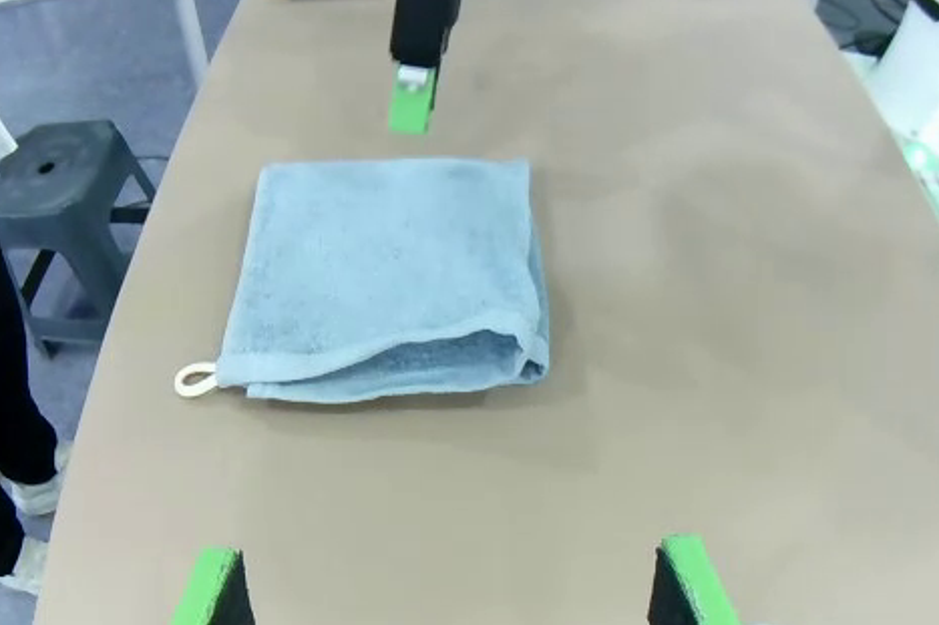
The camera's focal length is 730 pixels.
**How wide is the cloth at (393, 278), so I know how far to open the claw?**
18.7 centimeters

**Checking: how far is the cloth at (393, 278) from my camera right now?**
43.8 centimeters

**What distance is the grey stool from the camera at?**
116.5 centimeters

